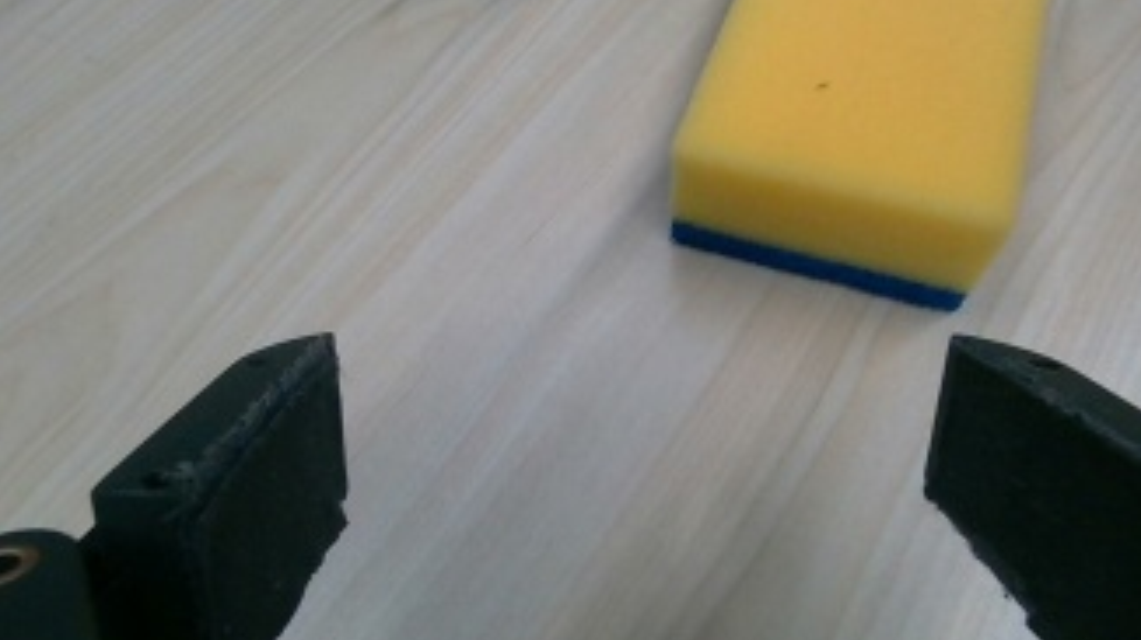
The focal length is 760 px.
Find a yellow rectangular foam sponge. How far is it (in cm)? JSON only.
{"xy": [852, 145], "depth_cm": 15.7}
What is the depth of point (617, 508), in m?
0.161
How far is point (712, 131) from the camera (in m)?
0.162
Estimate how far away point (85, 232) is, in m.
0.213
